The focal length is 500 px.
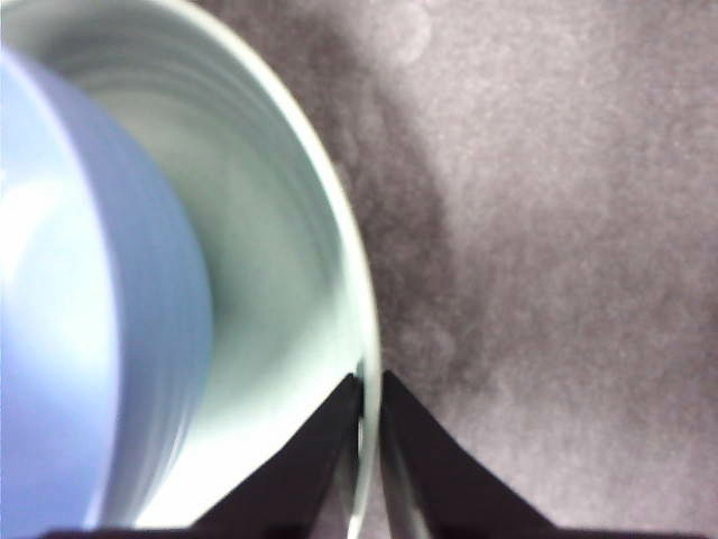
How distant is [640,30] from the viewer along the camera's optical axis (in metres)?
0.110

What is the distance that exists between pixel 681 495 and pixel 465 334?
2.25 inches

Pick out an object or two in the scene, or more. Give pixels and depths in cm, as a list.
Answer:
- bowl [79, 338]: 16.3 cm

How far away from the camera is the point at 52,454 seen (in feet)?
0.516

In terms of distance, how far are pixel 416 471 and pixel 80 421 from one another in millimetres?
129

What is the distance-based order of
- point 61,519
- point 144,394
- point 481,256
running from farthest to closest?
1. point 61,519
2. point 481,256
3. point 144,394

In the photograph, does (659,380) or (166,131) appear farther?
(166,131)

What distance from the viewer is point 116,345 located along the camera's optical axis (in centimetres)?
9.6

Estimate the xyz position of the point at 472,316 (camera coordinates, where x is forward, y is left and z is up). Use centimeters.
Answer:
(12.4, -2.6, -1.2)

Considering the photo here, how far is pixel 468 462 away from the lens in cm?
8.1

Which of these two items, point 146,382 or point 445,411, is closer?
point 146,382

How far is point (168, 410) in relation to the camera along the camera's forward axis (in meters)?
0.111

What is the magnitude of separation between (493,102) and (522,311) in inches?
1.98

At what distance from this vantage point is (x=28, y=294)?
16.7 cm

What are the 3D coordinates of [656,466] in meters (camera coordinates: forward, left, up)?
(0.111, -0.063, -0.044)

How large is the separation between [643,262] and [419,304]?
52 millimetres

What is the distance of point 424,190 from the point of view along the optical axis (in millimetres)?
128

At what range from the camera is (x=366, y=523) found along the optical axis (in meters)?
0.136
